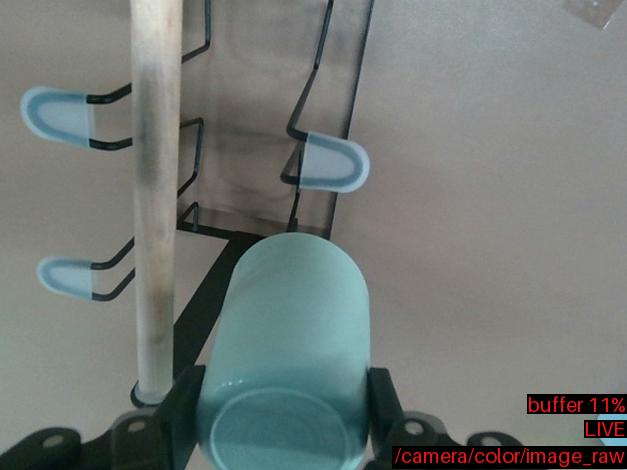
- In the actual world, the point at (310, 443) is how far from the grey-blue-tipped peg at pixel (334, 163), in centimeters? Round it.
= 9
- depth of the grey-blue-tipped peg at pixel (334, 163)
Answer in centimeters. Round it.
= 15
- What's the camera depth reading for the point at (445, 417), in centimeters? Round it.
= 40
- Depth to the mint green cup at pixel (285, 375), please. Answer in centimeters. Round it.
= 12
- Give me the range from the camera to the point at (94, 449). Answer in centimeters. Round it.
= 11
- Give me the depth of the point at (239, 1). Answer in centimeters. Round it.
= 26
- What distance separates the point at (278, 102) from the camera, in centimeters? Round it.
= 29
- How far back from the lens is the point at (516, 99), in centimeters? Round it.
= 27
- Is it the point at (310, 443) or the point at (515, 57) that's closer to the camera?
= point at (310, 443)
